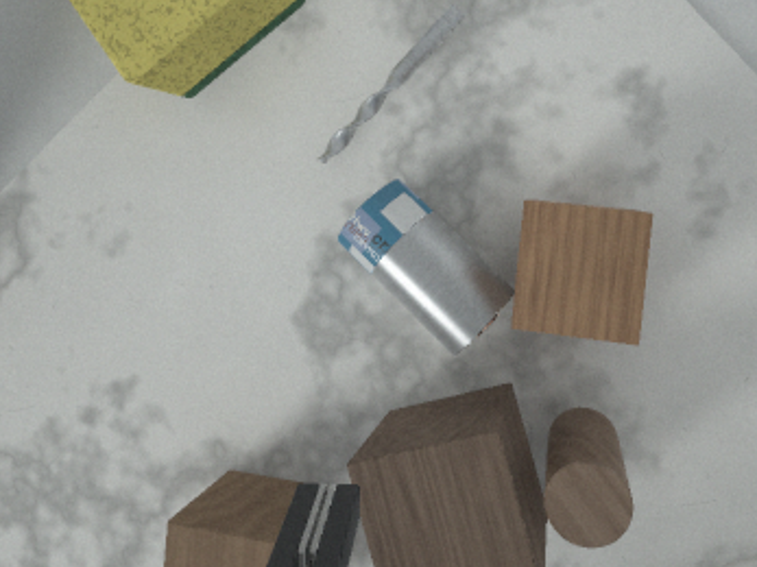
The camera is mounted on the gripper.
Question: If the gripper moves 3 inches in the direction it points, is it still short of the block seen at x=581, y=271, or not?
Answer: no

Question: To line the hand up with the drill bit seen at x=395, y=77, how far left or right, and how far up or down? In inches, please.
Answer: 0.2 inches to the right, then 3.6 inches up

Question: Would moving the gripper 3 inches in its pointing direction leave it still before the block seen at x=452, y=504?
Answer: no

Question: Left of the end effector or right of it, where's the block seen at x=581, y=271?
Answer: right

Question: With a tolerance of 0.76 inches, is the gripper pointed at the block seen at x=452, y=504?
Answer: no

